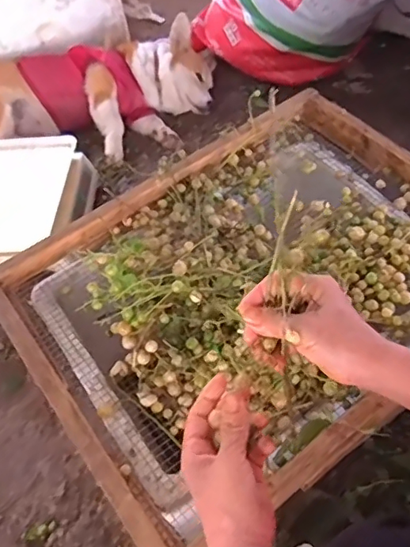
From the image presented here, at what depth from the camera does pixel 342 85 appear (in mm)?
1361

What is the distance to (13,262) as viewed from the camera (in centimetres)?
74.3

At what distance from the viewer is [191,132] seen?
1.358 metres

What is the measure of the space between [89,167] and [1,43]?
1.496 ft

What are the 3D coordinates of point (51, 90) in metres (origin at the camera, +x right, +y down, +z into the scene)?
(-0.361, -0.432, 1.375)

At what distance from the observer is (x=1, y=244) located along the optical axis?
1099 millimetres

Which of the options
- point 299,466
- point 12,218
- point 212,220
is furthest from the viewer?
point 12,218

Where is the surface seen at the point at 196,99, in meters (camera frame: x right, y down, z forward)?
(-0.015, -0.424, 1.372)

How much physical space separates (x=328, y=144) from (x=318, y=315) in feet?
1.716

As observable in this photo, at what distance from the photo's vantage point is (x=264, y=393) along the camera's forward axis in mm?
587

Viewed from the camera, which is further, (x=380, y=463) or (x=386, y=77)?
(x=386, y=77)

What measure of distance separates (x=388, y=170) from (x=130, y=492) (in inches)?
22.01

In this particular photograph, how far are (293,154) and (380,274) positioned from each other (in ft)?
0.891

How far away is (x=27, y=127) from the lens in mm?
1391

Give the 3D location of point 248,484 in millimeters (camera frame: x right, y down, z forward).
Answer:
(32, 153, 380)

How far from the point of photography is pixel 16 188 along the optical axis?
1184mm

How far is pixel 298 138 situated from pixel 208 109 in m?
0.577

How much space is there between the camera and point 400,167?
2.502ft

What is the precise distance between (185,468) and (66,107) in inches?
45.72

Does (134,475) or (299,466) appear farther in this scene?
(134,475)

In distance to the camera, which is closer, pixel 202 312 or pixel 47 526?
pixel 202 312

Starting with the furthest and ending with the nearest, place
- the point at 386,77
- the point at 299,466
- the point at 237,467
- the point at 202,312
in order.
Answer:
the point at 386,77
the point at 202,312
the point at 299,466
the point at 237,467

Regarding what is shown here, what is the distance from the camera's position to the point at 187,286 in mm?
636
